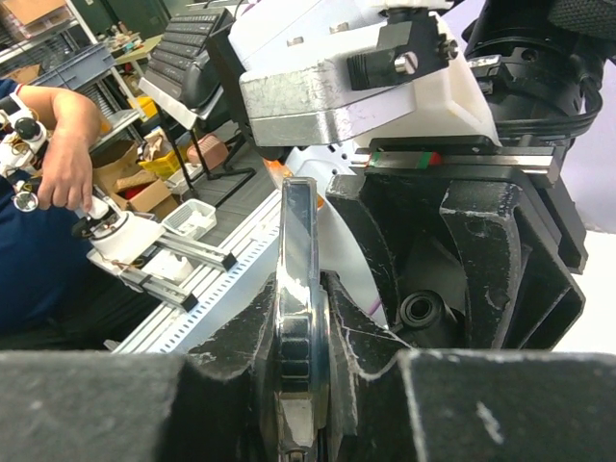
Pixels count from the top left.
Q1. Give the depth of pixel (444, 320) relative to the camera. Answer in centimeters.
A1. 18.2 centimeters

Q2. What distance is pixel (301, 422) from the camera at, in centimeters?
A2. 10.3 centimeters

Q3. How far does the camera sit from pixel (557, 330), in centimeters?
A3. 18.3 centimeters

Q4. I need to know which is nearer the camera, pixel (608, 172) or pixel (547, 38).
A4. pixel (547, 38)

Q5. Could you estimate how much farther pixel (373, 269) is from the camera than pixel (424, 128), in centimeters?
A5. 4.5 centimeters

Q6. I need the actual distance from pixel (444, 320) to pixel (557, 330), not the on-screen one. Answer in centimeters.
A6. 5.1 centimeters

